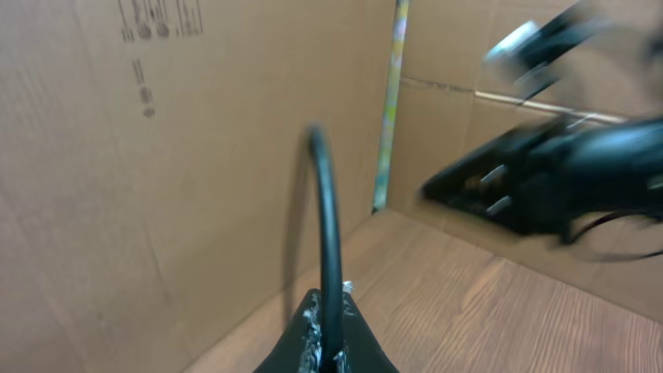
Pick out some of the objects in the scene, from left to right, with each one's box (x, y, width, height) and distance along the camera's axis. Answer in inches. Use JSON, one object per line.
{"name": "brown cardboard sheet", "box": [0, 0, 395, 373], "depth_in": 19.3}
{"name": "brown cardboard sheet", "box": [388, 84, 275, 238], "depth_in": 37.1}
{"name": "brown cardboard sheet", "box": [403, 0, 260, 117], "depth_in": 32.7}

